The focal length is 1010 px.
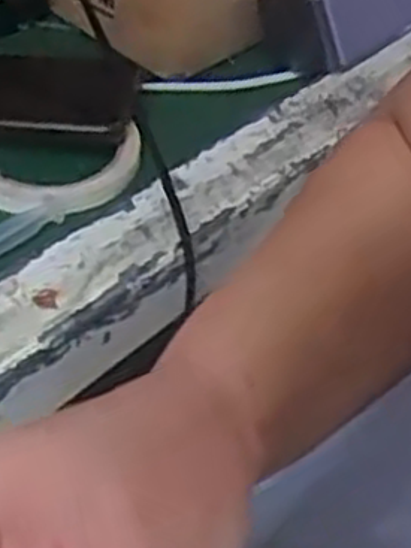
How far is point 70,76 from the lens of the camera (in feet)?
1.89

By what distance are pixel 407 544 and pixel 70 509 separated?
1.816 ft

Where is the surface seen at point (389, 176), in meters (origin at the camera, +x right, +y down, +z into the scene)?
(0.072, -0.038, 0.390)

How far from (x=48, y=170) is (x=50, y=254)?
80mm

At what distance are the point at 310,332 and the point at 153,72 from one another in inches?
12.74

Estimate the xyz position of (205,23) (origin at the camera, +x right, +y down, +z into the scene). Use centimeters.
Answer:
(0.0, -14.8, 58.3)

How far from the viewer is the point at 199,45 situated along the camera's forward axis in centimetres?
59.8

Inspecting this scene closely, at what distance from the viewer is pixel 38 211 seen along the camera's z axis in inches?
19.05

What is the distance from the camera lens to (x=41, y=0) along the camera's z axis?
2.089ft

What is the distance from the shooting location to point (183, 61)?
23.73 inches

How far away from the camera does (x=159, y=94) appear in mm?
575

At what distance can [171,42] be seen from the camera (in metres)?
0.58

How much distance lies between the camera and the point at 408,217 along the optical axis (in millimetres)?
378

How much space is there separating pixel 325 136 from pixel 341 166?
131 millimetres

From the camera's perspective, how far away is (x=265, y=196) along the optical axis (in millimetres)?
507

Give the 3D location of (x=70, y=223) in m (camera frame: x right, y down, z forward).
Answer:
(-0.064, -0.025, 0.485)
